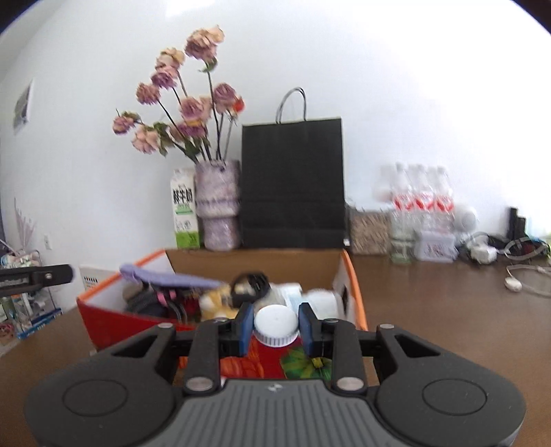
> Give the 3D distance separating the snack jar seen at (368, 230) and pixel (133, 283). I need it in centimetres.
50.1 centimetres
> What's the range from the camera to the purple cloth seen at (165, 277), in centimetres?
31.5 centimetres
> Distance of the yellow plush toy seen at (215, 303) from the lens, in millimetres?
282 millimetres
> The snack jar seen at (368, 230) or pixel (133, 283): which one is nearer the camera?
Pixel (133, 283)
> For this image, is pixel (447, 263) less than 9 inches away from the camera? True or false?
False
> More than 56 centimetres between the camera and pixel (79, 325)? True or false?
False
